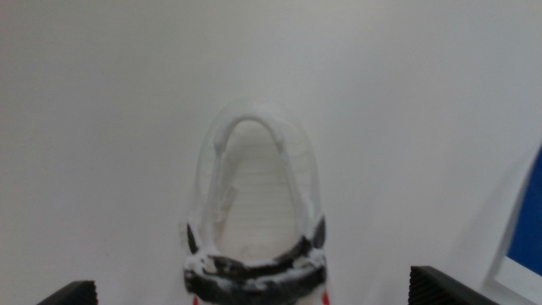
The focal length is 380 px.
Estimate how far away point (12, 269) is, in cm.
17.3
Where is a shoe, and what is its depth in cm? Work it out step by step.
Position in the image: (253, 211)
Opposite edges: (191, 205), (319, 201)
Size in the image = √((319 - 191)² + (205 - 201)²) = 128 px
Real size ≈ 5.4 cm
Depth = focal length · real size / size in the image = 380 · 5.4 / 128 = 16.0 cm
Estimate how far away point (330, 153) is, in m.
0.159
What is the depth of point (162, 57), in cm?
16.4
